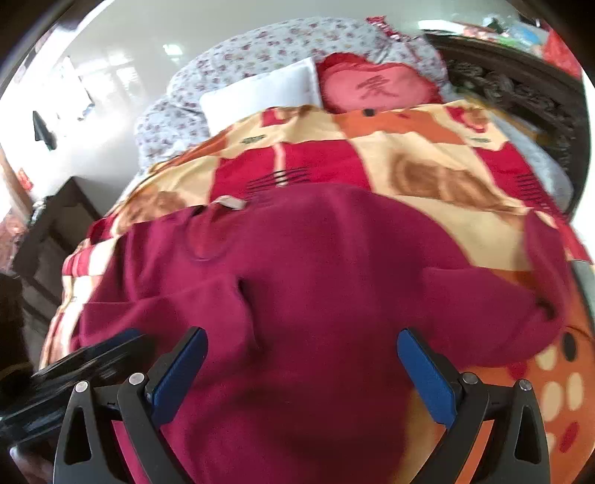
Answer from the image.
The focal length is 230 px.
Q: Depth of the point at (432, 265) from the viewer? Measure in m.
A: About 0.16 m from the camera.
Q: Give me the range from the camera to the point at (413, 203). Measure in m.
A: Somewhere near 0.21 m.
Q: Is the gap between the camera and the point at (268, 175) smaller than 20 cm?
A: No.
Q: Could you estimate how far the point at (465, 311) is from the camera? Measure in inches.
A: Approximately 5 in.
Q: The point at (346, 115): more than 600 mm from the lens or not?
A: No.
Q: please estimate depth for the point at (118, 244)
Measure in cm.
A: Somewhere near 25 cm.
